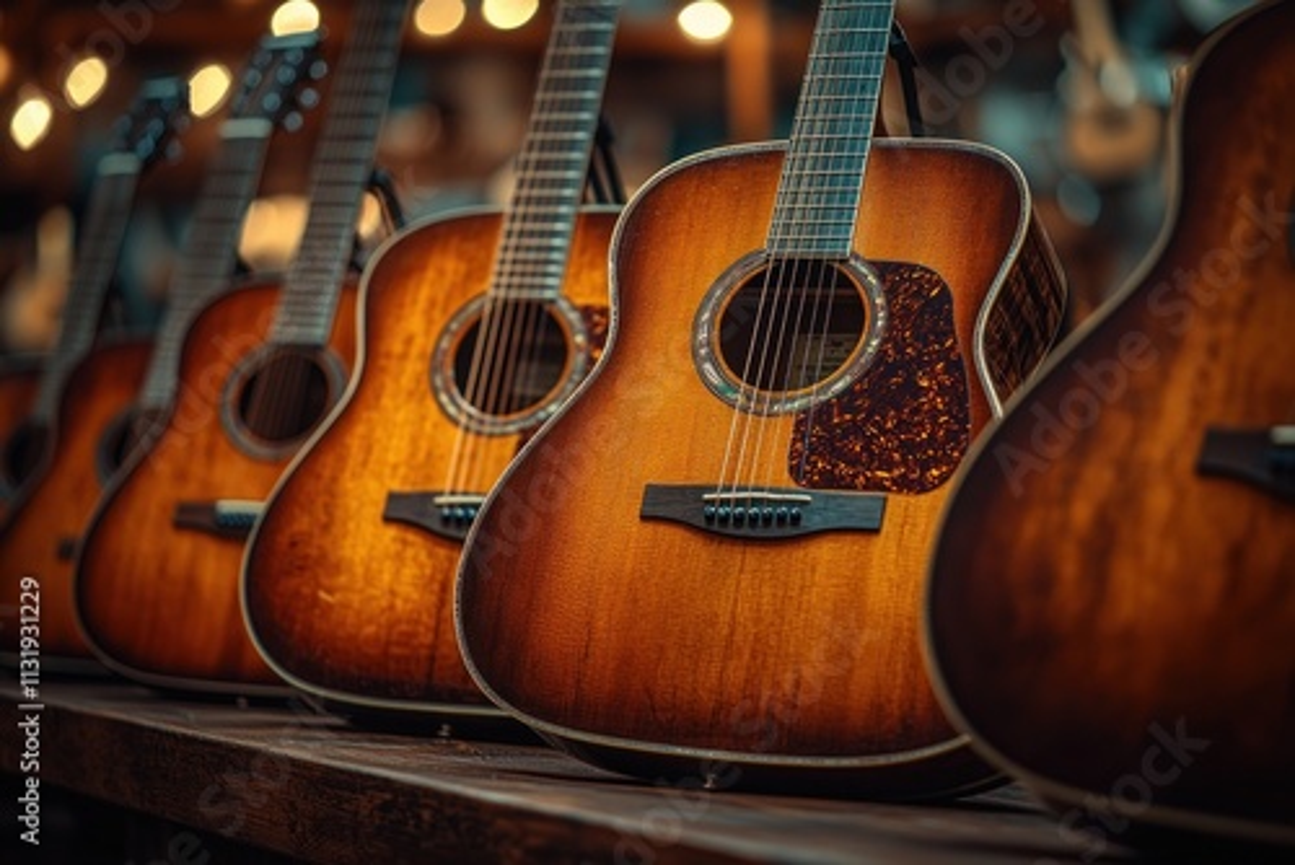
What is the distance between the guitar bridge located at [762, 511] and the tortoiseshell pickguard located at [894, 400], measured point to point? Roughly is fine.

I'd say 0.1 metres.

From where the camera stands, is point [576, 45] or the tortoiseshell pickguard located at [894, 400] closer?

The closer one is the tortoiseshell pickguard located at [894, 400].

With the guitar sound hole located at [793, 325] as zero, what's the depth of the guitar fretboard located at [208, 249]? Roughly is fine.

Close to 0.9 metres.

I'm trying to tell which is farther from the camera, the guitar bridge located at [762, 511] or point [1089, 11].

My answer is point [1089, 11].

